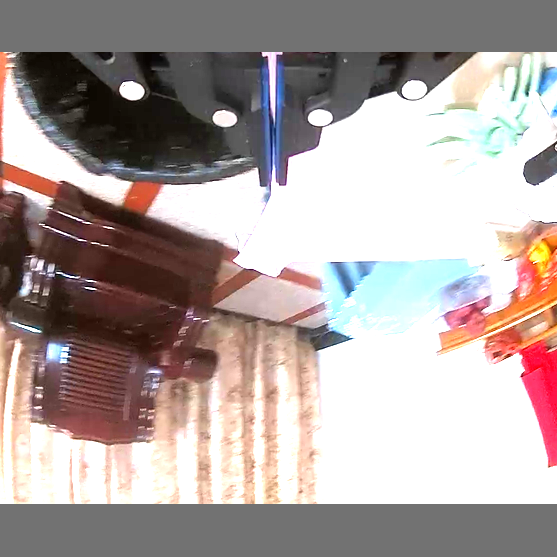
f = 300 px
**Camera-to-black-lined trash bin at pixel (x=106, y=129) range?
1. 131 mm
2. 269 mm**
2. 269 mm

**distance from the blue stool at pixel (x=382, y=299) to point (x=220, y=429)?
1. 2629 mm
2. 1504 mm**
2. 1504 mm

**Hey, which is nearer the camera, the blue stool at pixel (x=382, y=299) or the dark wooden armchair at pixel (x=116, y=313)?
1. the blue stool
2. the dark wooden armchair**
1. the blue stool

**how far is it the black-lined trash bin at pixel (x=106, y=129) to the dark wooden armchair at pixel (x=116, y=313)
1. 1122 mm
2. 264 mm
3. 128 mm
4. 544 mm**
1. 1122 mm

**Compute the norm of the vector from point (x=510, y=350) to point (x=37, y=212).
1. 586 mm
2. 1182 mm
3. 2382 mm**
3. 2382 mm

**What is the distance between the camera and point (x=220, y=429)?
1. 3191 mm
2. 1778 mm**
2. 1778 mm

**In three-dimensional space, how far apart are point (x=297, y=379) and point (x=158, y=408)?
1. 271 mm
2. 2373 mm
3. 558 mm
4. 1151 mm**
4. 1151 mm

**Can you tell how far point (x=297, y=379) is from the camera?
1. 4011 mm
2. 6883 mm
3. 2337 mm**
3. 2337 mm

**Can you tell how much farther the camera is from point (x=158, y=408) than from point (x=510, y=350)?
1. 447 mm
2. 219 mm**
1. 447 mm

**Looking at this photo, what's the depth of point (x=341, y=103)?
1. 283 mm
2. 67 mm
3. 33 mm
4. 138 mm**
2. 67 mm

